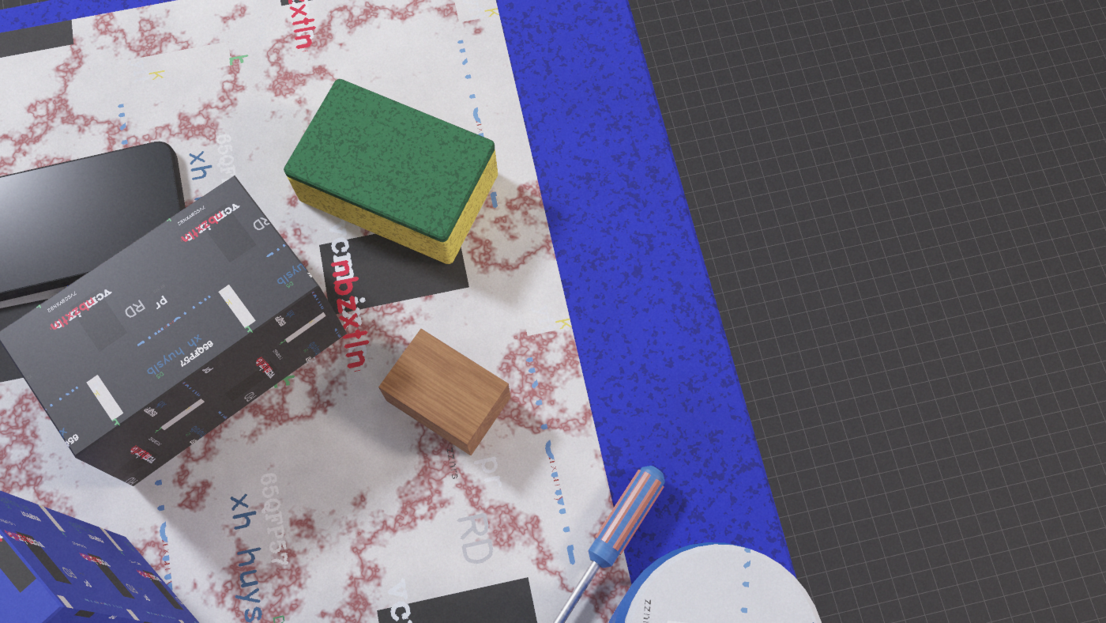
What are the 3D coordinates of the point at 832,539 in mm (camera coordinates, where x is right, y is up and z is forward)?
(354, -289, 1415)

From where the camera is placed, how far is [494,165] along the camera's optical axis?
0.590 metres

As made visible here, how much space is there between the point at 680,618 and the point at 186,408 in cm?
26.1

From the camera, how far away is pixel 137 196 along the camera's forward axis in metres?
0.596

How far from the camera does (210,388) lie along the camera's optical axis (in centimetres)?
52.2

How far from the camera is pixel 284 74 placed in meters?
0.630

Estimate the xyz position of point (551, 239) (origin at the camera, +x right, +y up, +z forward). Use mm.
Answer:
(-1, 39, 596)

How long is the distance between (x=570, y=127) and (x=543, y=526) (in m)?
0.220

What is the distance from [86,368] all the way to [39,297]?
4.40 inches

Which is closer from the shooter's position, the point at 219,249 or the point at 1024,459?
the point at 219,249

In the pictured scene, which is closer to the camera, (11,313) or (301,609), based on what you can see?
(301,609)

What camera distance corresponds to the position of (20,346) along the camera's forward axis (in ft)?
1.649

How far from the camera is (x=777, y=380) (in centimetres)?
148.3

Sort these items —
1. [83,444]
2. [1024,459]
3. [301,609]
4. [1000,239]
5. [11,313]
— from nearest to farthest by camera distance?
[83,444] → [301,609] → [11,313] → [1024,459] → [1000,239]

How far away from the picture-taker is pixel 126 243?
0.587 metres

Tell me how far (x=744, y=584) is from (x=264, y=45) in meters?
0.418

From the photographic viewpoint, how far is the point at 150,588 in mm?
502
